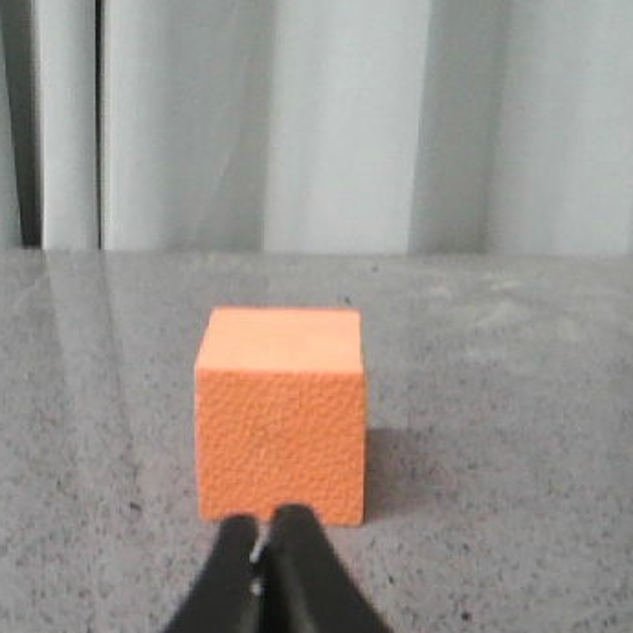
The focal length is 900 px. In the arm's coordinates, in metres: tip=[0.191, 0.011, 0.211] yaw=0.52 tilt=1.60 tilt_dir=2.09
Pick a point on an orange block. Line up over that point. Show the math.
Orange block: at (279, 371)
Going straight down, the gripper lands: below the picture
Offset right in the picture ≈ -0.001 m
Offset up in the picture ≈ 0.184 m
Picture right, in the arm's axes = (cos(yaw), sin(yaw)) = (cos(0.52), sin(0.52)) = (0.868, 0.497)
Picture up, in the arm's axes = (-sin(yaw), cos(yaw)) = (-0.497, 0.868)
Move = offset right × picture right + offset up × picture up = -0.001 × (0.868, 0.497) + 0.184 × (-0.497, 0.868) = (-0.092, 0.159) m
New position = tip + move = (0.191, 0.011) + (-0.092, 0.159) = (0.099, 0.170) m
Length of the move = √((-0.092)² + 0.159²) = 0.184 m
Lined up to begin with (within 0.02 m)? 0.184 ≥ 0.02, so no
